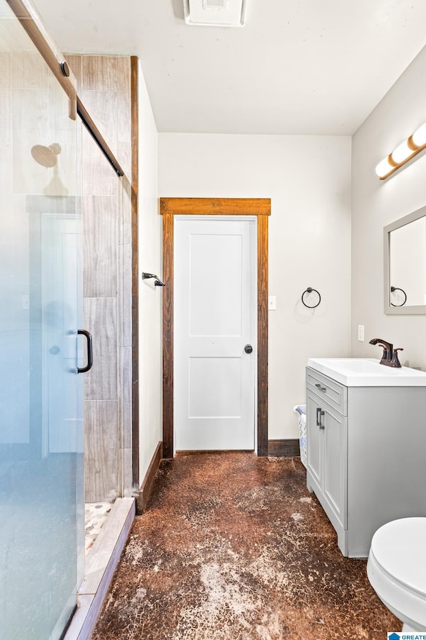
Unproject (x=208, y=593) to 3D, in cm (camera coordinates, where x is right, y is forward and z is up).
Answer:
(-2, 143, -114)

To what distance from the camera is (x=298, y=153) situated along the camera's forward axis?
2.81 m

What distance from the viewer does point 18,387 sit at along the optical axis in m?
0.86

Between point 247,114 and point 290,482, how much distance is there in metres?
2.64

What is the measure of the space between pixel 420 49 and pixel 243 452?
115 inches

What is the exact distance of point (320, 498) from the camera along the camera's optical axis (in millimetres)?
1988

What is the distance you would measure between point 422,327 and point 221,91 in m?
1.92

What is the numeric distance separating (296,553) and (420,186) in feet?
6.64

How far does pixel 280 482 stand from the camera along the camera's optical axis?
2391 mm

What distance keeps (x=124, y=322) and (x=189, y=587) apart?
1300 millimetres

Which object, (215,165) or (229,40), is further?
(215,165)

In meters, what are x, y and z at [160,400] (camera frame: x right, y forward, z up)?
(-0.43, 2.80, -0.65)

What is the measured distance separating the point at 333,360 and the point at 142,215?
59.8 inches

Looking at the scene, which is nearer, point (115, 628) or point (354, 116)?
point (115, 628)

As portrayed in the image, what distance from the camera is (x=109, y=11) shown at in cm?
167

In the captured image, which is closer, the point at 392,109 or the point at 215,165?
the point at 392,109

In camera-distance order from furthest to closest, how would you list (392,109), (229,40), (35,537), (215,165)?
1. (215,165)
2. (392,109)
3. (229,40)
4. (35,537)

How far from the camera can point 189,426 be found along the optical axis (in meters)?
2.93

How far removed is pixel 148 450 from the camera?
2292mm

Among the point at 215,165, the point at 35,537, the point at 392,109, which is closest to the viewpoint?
the point at 35,537

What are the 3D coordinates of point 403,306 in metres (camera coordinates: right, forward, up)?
(1.14, 2.06, 0.08)

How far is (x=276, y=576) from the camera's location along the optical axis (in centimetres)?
153

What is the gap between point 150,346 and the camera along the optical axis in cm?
241
